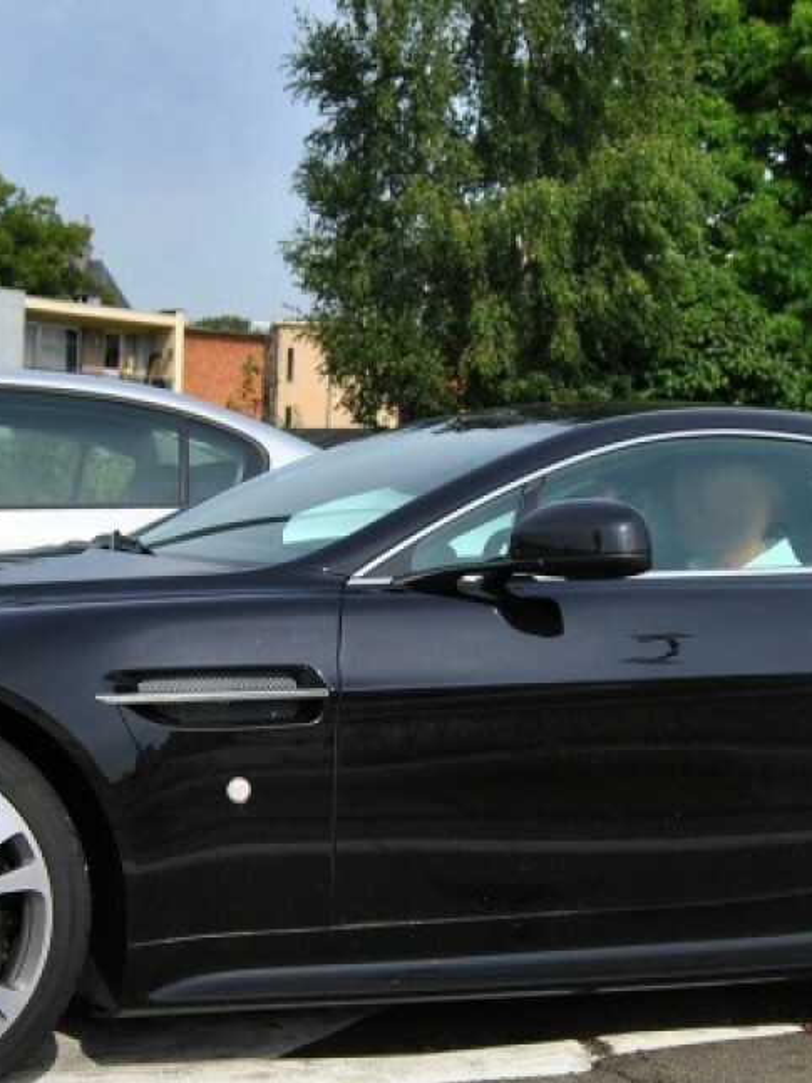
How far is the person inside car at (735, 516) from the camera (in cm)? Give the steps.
Edges: (681, 540), (788, 541)
Actual span ~ 23.7 cm
Span in pixels = sqrt((788 - 681)**2 + (541 - 540)**2) = 107 px
Focal length ~ 2070 px
Depth = focal length * actual span / span in pixels = 2070 * 23.7 / 107 = 458.5 cm
